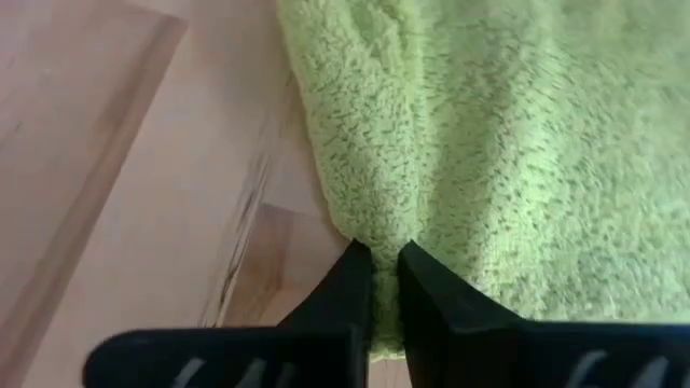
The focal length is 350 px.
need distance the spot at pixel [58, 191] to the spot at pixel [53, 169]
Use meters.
0.006 meters

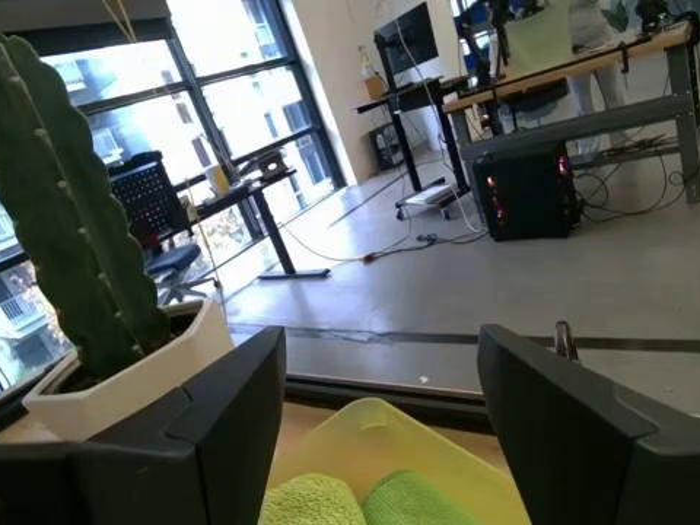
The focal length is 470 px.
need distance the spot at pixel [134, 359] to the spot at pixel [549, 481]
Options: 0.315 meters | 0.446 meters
0.315 meters

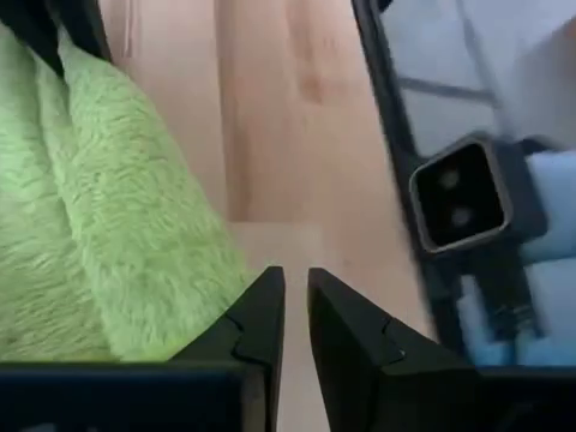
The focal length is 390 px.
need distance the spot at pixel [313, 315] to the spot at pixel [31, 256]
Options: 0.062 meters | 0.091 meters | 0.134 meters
0.091 meters

